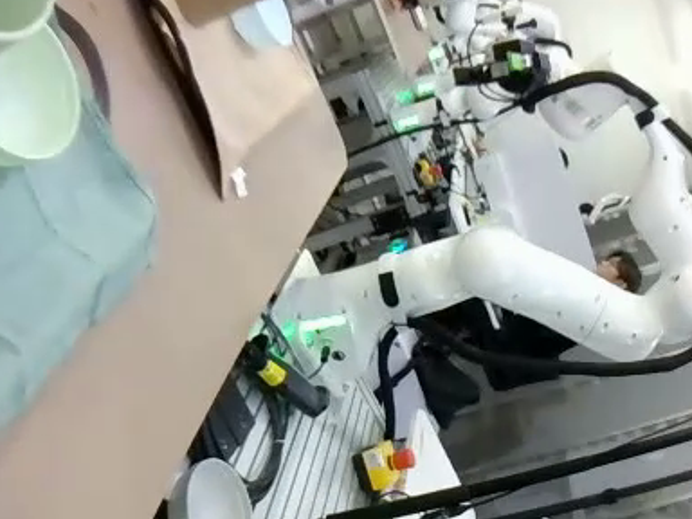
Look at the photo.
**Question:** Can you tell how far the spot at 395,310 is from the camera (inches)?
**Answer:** 41.7 in.

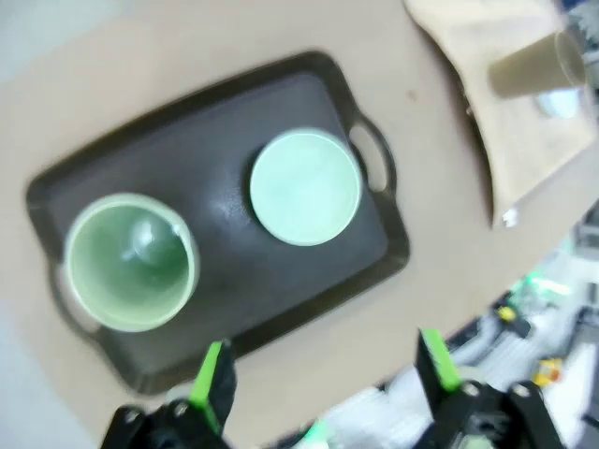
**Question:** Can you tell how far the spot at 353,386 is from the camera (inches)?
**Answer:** 17.5 in.

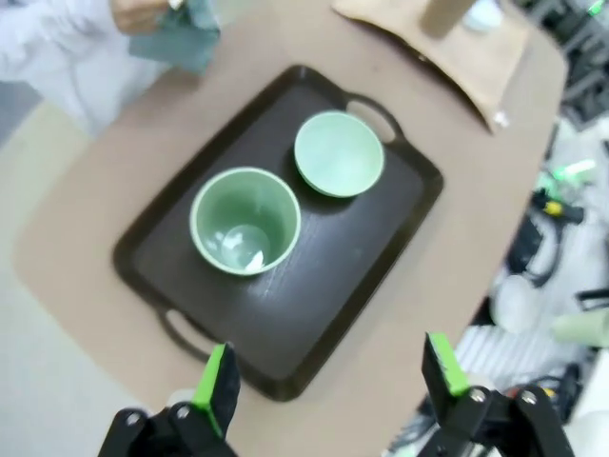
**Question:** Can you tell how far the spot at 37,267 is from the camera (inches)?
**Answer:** 14.6 in.

